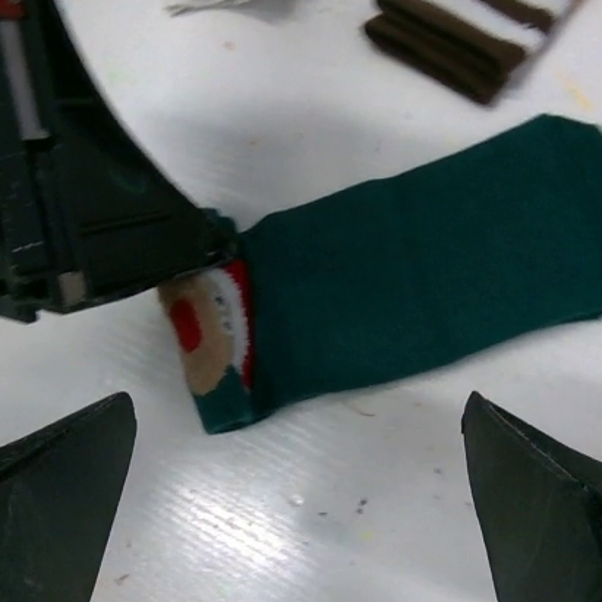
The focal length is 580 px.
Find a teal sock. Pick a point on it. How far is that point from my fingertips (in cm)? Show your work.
Where the fingertips would meet: pixel (296, 411), depth: about 14.9 cm
Teal sock: pixel (378, 283), depth: about 23.9 cm
Ahead = object depth - fingertip depth = 23.9 - 14.9 = 9.0 cm
Right of the fingertips: about 3.1 cm
Down from the fingertips: about -4.2 cm
Distance = sqrt(ahead^2 + right^2 + down^2) = sqrt(9.0^2 + 3.1^2 + (-4.2)^2) = 10.4 cm
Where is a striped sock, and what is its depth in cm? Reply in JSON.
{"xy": [469, 38], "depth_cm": 24.0}
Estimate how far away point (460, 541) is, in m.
0.218
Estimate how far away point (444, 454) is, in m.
0.225
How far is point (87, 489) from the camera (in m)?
0.120
